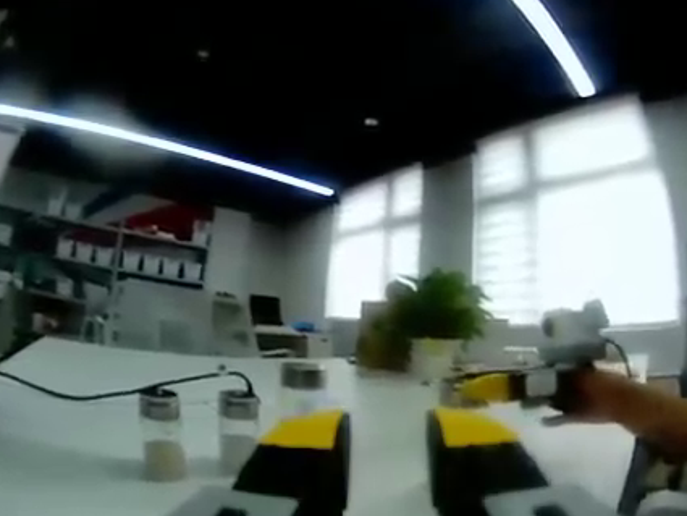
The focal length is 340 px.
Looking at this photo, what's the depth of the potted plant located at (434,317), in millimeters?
The potted plant located at (434,317) sits about 1064 mm away.
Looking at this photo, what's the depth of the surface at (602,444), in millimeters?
The surface at (602,444) sits about 326 mm away.
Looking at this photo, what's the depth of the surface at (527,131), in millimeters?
The surface at (527,131) sits about 2539 mm away.
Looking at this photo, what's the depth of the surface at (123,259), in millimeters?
The surface at (123,259) sits about 4209 mm away.
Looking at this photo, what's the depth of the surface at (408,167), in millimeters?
The surface at (408,167) sits about 3798 mm away.
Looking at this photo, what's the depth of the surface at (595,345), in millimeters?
The surface at (595,345) sits about 285 mm away.
